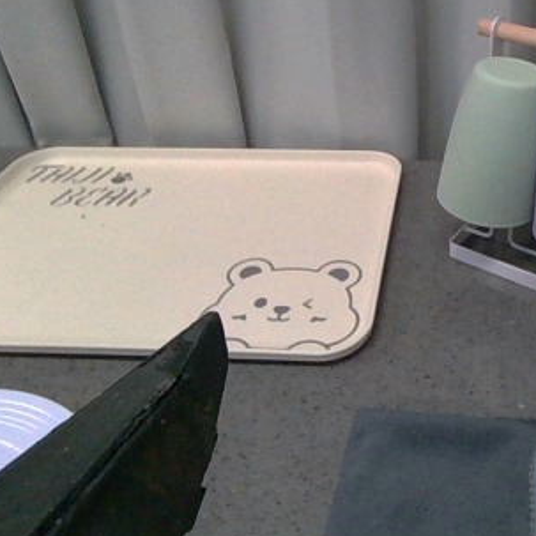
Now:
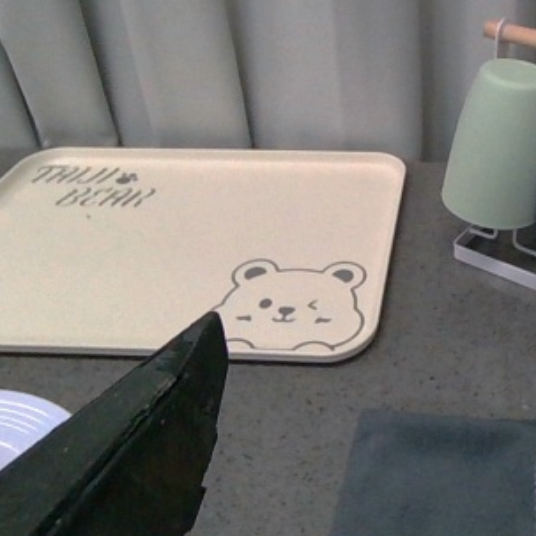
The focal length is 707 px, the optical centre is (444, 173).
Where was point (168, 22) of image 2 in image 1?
[163, 20]
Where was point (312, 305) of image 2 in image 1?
[307, 304]
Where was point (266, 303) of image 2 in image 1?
[261, 302]
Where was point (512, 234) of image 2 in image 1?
[507, 232]
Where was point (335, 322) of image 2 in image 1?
[330, 321]
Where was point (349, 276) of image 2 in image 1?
[344, 275]
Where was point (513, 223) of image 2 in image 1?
[509, 222]
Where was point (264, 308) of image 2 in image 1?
[259, 307]
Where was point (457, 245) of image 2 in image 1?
[452, 243]
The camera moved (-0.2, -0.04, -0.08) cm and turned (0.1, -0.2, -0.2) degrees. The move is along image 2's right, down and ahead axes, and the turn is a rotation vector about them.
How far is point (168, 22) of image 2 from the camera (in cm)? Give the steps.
Same point in image 1: (163, 20)
Lens distortion: small
With the camera's turn undone = (163, 20) rotated by (-0.1, 0.2, 0.2) degrees = (166, 21)
Disparity in x = 166 - 168 = -2 px, too small to triangulate
Depth by eye ≈ 63.5 cm
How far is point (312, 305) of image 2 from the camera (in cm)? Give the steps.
Same point in image 1: (307, 304)
Lens distortion: small
With the camera's turn undone = (307, 304) rotated by (-0.1, 0.2, 0.2) degrees = (309, 305)
Disparity in x = 309 - 312 = -3 px, too small to triangulate
Depth by eye ≈ 52.3 cm
